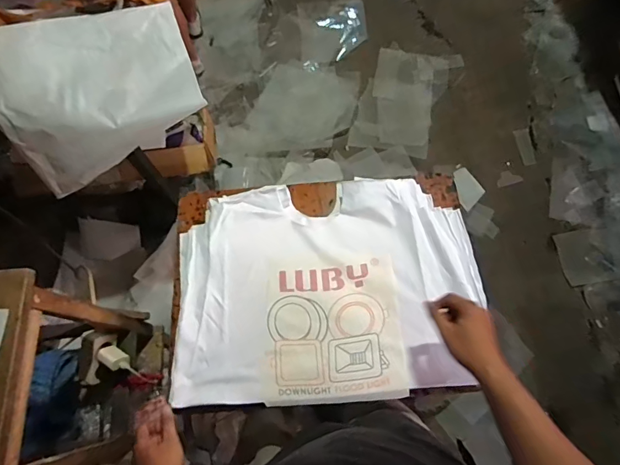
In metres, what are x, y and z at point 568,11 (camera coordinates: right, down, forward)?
(1.275, -1.090, 2.053)

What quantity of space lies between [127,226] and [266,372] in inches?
44.57

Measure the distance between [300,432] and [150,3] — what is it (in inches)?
50.52

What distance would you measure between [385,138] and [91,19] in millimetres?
1259

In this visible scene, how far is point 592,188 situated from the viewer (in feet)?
5.819

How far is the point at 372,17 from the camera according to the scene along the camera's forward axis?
84.90 inches

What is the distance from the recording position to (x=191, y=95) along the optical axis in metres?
0.933

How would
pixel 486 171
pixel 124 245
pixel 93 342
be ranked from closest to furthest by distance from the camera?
pixel 93 342 < pixel 124 245 < pixel 486 171

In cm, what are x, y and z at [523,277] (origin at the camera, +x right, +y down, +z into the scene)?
(85.1, 17.8, 163.9)

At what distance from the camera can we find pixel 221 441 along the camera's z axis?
4.523ft

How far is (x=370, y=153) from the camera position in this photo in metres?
1.785

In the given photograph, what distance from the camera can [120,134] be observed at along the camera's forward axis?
38.30 inches

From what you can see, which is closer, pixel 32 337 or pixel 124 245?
pixel 32 337

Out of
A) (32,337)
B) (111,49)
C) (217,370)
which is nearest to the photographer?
(32,337)

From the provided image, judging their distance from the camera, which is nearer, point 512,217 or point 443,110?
point 512,217

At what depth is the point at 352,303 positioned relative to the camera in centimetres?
79.1

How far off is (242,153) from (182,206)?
0.955 metres

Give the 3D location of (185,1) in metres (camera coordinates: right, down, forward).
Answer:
(-0.527, -0.979, 1.770)

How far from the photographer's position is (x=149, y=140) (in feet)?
4.198

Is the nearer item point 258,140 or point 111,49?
point 111,49

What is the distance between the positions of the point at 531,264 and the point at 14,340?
1690 millimetres

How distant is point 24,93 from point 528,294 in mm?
1746

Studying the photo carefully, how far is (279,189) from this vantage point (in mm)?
856
